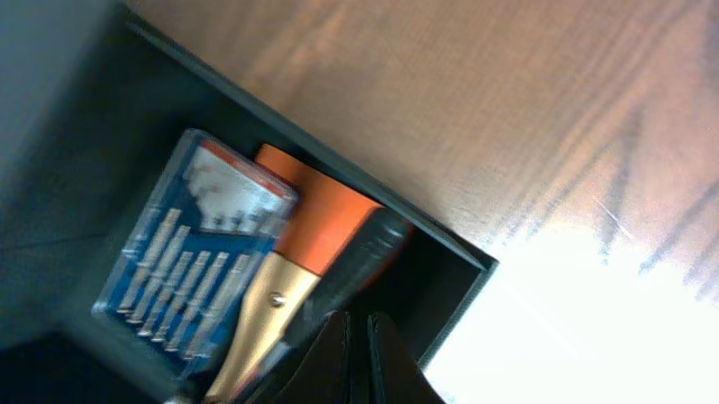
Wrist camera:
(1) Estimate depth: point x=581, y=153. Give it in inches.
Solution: 9
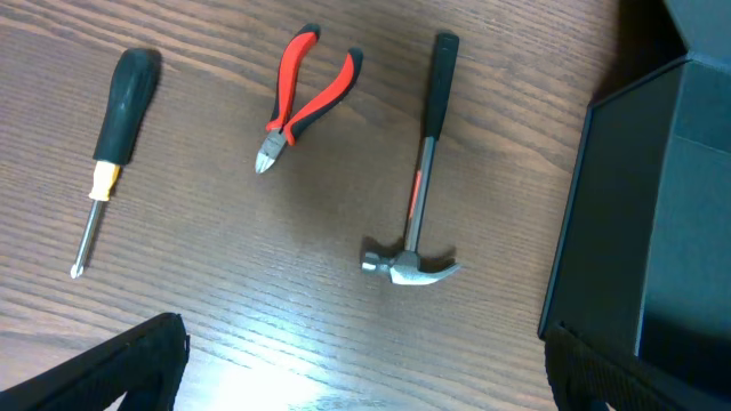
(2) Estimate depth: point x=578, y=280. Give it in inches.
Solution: 10
